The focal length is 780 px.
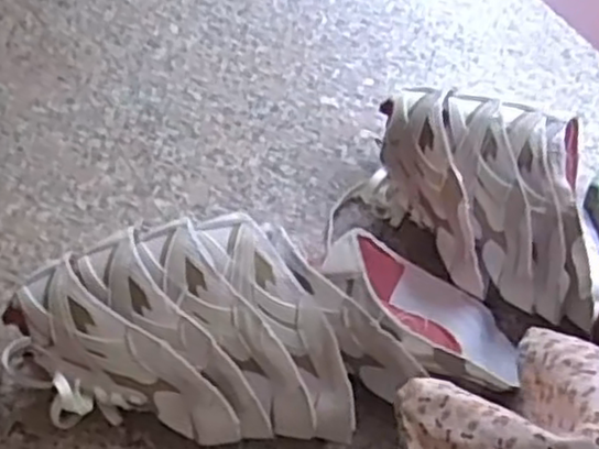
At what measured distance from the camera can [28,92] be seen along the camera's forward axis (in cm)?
94.1

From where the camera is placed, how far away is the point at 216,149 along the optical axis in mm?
900

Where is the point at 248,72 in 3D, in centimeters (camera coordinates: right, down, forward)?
(-6.4, -19.0, 97.2)

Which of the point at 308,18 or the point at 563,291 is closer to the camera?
the point at 563,291

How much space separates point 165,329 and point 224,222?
0.381 feet

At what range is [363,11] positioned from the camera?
1.048 meters

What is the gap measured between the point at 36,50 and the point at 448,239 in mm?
569

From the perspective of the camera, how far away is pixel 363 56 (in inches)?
39.18

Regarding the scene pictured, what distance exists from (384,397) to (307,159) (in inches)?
12.04

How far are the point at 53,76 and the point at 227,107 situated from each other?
219 millimetres

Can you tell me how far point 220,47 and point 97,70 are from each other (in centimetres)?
15.6

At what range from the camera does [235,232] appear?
698 millimetres

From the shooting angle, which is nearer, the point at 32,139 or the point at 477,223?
the point at 477,223

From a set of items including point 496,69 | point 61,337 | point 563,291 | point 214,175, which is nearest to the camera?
point 61,337

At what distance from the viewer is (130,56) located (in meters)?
0.979

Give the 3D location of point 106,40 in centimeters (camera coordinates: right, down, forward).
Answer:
(-24.7, -23.6, 99.8)

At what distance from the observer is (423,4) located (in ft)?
3.492

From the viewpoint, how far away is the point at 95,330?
2.112 feet

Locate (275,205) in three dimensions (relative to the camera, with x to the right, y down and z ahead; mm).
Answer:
(-26, -21, 864)

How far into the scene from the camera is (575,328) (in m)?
0.773

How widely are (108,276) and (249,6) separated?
1.675 feet

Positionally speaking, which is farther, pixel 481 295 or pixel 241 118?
pixel 241 118

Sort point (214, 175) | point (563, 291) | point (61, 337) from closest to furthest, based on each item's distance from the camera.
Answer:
point (61, 337) < point (563, 291) < point (214, 175)
